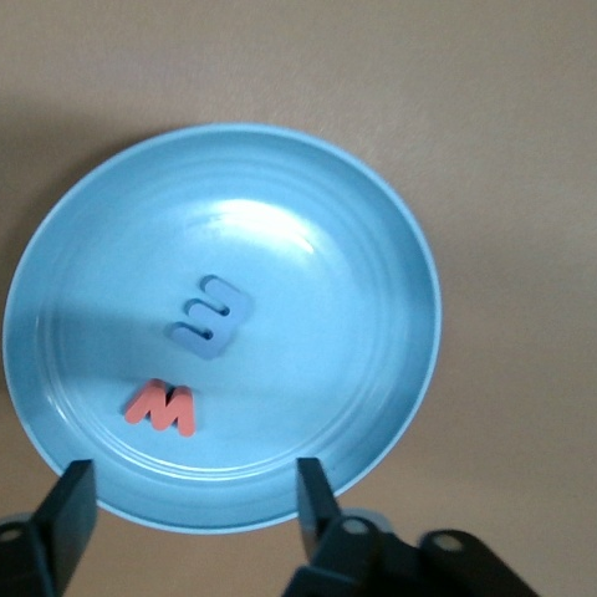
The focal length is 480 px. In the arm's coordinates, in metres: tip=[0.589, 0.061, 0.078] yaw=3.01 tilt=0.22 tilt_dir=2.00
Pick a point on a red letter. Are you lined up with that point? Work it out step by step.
Red letter: at (152, 403)
Where the gripper would land: (185, 374)
Offset right in the image: about -0.017 m
Offset up in the image: about -0.011 m
Image right, in the arm's axes = (cos(yaw), sin(yaw)) = (cos(3.01), sin(3.01)) = (-0.991, 0.131)
Image up, in the arm's axes = (-sin(yaw), cos(yaw)) = (-0.131, -0.991)
Move = offset right * image right + offset up * image up = -0.017 * (-0.991, 0.131) + (-0.011) * (-0.131, -0.991) = (0.018, 0.009) m
Target = tip + move = (0.589, 0.061) + (0.018, 0.009) = (0.607, 0.070) m
Distance to move = sqrt(0.018^2 + 0.009^2) = 0.02012 m
Lined up (within 0.02 m)? 0.02012 >= 0.02, so no
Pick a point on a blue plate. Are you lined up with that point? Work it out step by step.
Blue plate: at (234, 266)
Where the gripper would land: (185, 374)
Offset right in the image: about 0.024 m
Offset up in the image: about 0.054 m
Image right, in the arm's axes = (cos(yaw), sin(yaw)) = (cos(3.01), sin(3.01)) = (-0.991, 0.131)
Image up, in the arm's axes = (-sin(yaw), cos(yaw)) = (-0.131, -0.991)
Move = offset right * image right + offset up * image up = 0.024 * (-0.991, 0.131) + 0.054 * (-0.131, -0.991) = (-0.031, -0.050) m
Target = tip + move = (0.589, 0.061) + (-0.031, -0.050) = (0.558, 0.011) m
Distance to move = sqrt((-0.031)^2 + (-0.050)^2) = 0.059 m
Lined up (within 0.02 m)? 0.059 >= 0.02, so no
